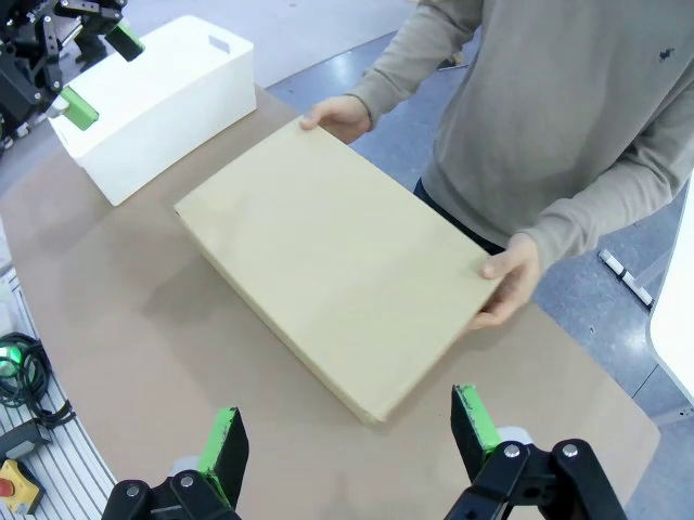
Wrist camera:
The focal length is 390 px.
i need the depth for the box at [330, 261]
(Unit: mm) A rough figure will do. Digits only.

421

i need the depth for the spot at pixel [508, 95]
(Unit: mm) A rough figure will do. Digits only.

484

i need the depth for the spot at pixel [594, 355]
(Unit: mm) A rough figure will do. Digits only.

1405

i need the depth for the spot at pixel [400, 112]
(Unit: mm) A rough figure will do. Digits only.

2165

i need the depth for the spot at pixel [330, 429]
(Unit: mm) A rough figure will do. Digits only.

451

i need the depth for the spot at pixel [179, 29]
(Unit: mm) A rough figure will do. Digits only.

654

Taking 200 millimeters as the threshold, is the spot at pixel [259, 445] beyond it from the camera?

Yes.

